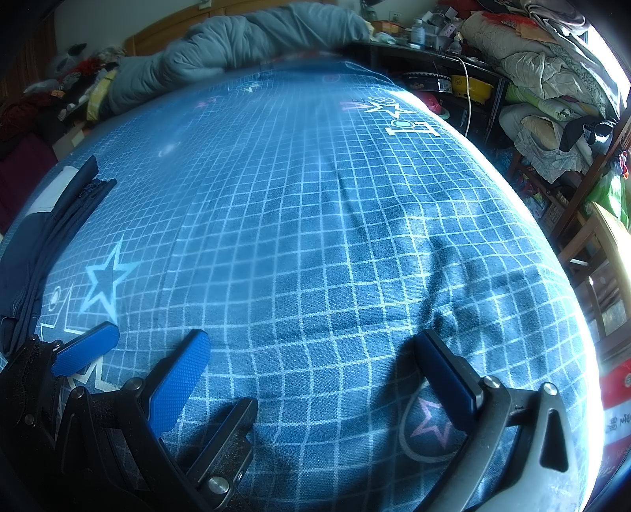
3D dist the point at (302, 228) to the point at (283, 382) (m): 0.09
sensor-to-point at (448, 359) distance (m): 0.08
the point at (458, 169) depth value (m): 0.16
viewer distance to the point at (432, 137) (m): 0.20
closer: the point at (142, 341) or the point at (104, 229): point at (142, 341)
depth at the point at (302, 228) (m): 0.15
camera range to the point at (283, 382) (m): 0.10
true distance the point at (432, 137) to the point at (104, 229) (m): 0.37
